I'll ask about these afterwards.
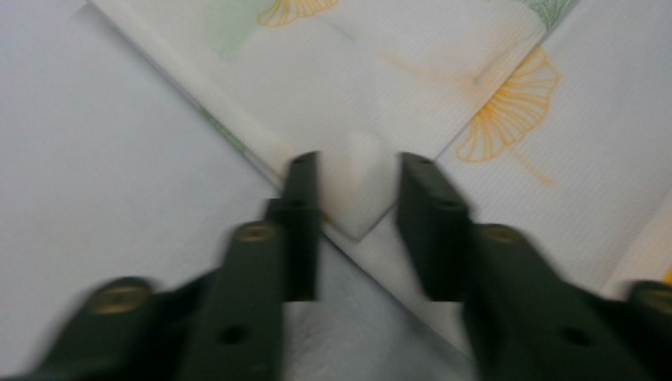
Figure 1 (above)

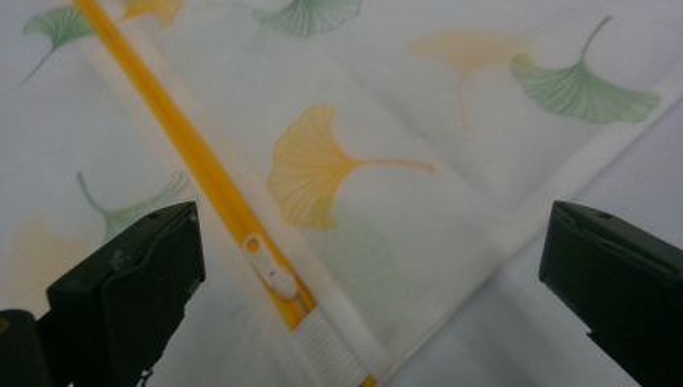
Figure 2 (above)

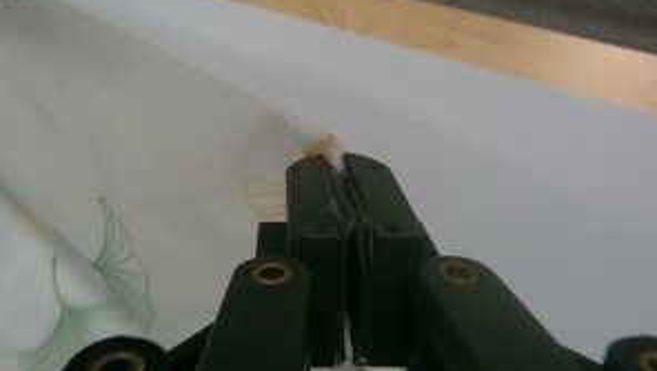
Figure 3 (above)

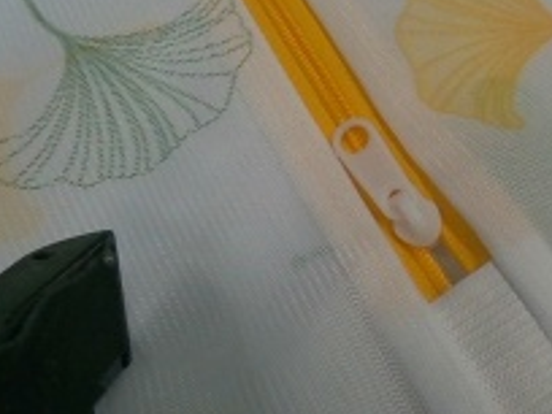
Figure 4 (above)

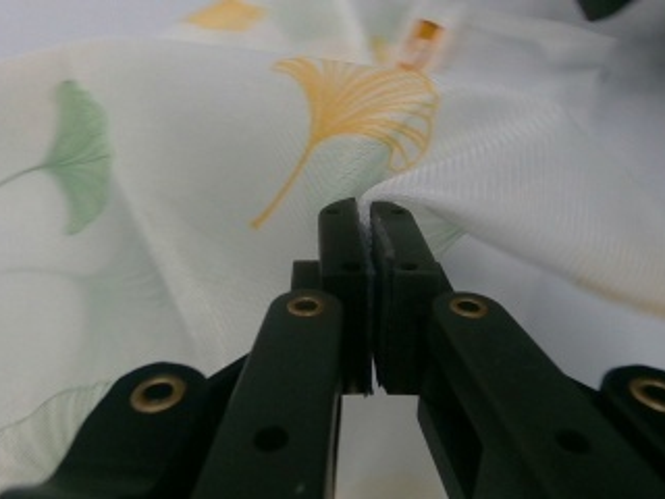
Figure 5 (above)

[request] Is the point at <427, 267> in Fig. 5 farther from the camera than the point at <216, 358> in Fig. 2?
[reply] no
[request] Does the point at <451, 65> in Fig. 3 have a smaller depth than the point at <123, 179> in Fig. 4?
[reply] no
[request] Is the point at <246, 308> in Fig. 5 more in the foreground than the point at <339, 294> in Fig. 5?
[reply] no
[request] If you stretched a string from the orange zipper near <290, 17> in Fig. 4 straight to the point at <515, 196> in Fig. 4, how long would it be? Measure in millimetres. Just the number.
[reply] 58
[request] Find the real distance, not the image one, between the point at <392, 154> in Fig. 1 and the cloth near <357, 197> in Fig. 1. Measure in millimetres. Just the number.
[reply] 17
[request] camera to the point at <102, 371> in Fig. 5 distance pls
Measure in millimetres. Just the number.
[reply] 169
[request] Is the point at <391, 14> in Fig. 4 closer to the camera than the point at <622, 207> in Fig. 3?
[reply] yes
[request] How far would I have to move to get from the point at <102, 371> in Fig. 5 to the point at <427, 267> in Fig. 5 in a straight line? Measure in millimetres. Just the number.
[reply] 141
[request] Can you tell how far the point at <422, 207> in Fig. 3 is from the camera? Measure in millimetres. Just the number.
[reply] 225
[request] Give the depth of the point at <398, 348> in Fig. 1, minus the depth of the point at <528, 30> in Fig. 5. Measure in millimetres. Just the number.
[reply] -154
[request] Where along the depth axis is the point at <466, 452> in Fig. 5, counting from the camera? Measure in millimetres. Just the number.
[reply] 71
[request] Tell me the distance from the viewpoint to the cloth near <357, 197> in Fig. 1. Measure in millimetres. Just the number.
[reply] 102
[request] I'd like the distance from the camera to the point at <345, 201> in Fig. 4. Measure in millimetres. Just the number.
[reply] 103
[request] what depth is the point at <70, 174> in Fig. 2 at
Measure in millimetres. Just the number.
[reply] 149
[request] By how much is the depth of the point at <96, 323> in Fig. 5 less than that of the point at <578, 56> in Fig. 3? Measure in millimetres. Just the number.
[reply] 108
